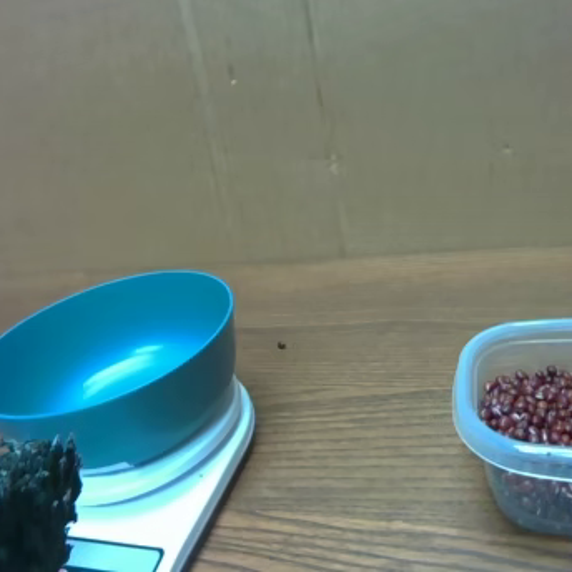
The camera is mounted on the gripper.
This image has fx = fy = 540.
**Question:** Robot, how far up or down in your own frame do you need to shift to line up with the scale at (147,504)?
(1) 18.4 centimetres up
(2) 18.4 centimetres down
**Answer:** 2

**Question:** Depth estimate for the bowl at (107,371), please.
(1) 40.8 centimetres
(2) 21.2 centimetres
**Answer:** 1

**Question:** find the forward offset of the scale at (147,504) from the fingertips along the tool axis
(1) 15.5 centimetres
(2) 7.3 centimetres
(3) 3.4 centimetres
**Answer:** 1

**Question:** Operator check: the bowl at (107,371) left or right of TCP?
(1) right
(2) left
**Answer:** 2

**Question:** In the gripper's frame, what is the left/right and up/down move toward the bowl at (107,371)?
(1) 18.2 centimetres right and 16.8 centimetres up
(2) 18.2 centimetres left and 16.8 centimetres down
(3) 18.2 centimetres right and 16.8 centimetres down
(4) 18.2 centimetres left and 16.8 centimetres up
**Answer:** 2

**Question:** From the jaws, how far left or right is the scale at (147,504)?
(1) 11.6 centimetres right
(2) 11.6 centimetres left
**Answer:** 2

